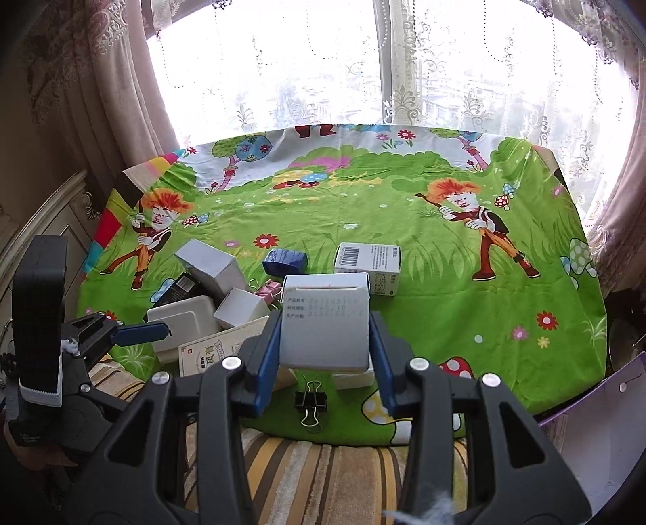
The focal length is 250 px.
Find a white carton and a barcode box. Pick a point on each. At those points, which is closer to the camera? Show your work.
White carton: pixel (323, 335), depth ≈ 10.4 cm
Barcode box: pixel (367, 262), depth ≈ 25.3 cm
Compare the depths: 10.4 < 25.3
Closer to the camera: white carton
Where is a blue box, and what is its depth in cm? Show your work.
Position in the image: (284, 260)
Opposite edges: (262, 264), (307, 264)
Span in the image = 307 − 262 = 45 px
True span ≈ 5.6 cm
Depth = focal length × true span / span in the image = 250 × 5.6 / 45 = 31.1 cm
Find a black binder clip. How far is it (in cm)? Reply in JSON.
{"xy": [310, 404], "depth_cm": 17.5}
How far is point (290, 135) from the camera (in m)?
0.59
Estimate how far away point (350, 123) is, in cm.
59.7
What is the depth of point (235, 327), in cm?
20.1
